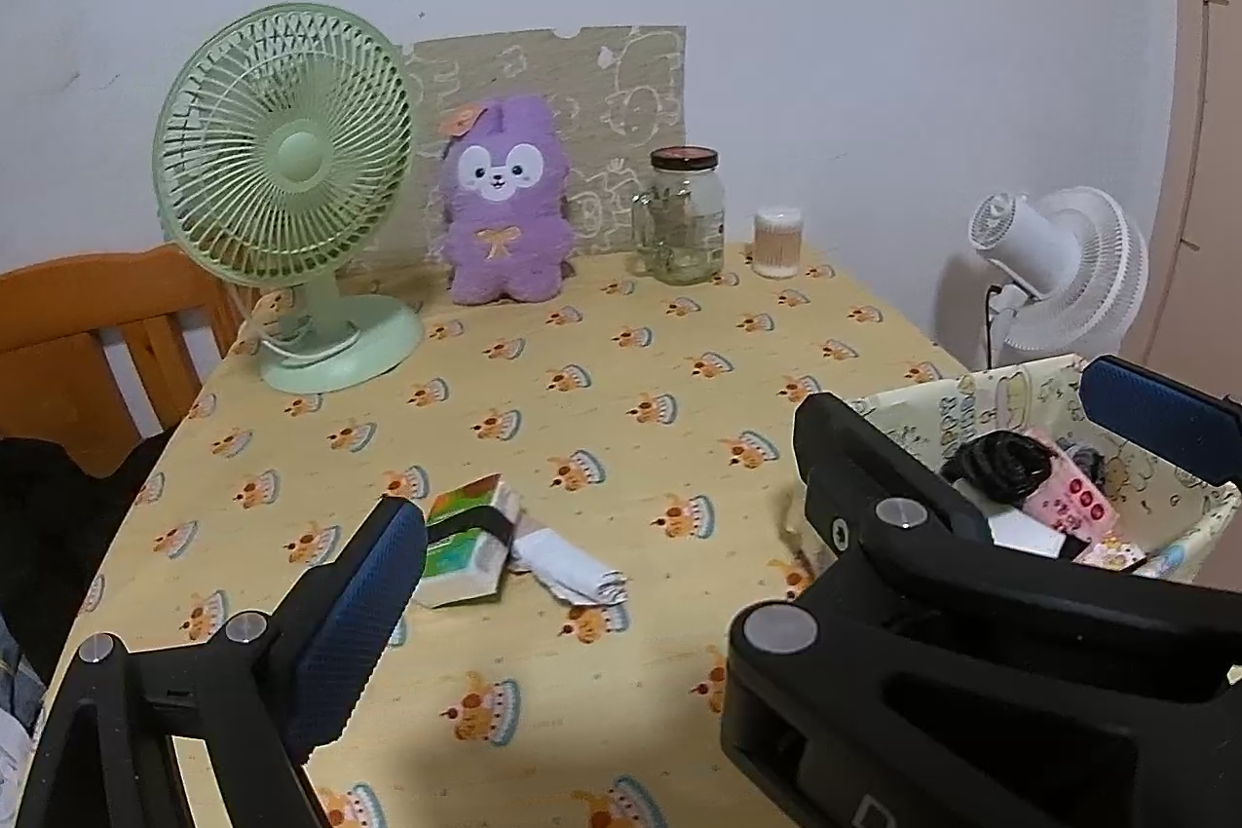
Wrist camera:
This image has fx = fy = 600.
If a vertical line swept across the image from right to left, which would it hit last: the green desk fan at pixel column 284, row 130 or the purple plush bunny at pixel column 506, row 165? The green desk fan
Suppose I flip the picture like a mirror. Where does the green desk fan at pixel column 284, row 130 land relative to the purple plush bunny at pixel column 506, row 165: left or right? Right
